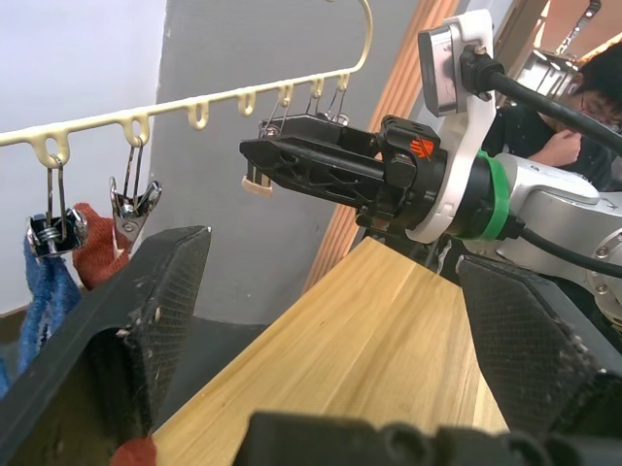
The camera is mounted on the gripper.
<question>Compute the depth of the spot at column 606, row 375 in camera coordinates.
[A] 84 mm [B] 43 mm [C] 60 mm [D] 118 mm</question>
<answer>[C] 60 mm</answer>
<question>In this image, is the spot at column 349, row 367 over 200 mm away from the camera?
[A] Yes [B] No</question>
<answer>[A] Yes</answer>
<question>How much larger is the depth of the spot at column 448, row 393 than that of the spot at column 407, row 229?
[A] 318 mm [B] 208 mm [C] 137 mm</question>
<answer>[B] 208 mm</answer>
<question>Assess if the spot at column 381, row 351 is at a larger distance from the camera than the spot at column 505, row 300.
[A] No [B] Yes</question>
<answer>[B] Yes</answer>
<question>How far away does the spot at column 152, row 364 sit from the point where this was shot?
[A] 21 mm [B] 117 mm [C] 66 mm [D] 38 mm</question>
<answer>[C] 66 mm</answer>
